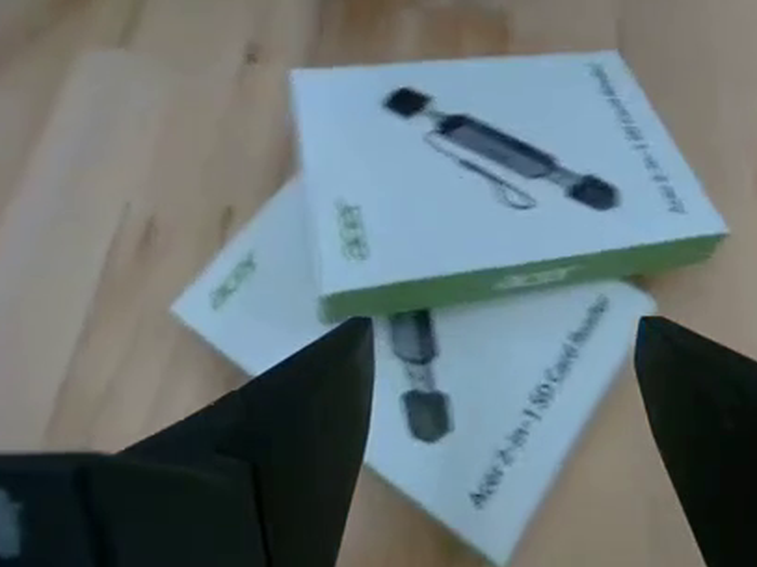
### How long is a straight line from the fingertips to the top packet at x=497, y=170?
2.9 inches away.

